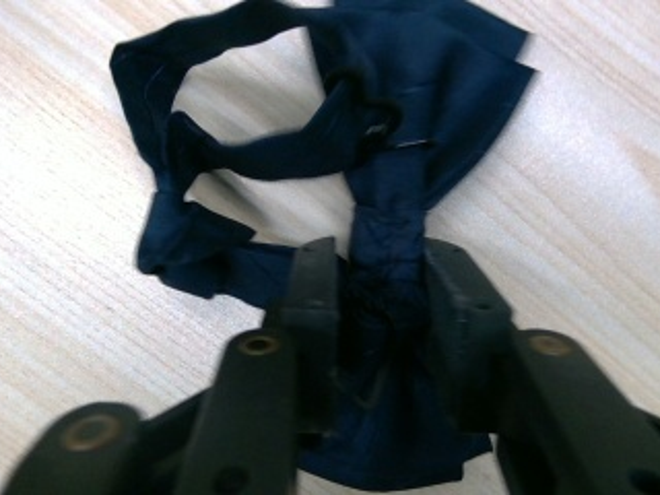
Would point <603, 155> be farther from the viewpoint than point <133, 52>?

Yes

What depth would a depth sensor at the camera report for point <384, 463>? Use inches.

~3.6 inches

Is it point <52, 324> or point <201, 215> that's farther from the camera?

Point <52, 324>

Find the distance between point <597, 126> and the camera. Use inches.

~4.3 inches

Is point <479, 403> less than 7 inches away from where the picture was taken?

Yes

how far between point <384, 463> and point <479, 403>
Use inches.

~1.1 inches

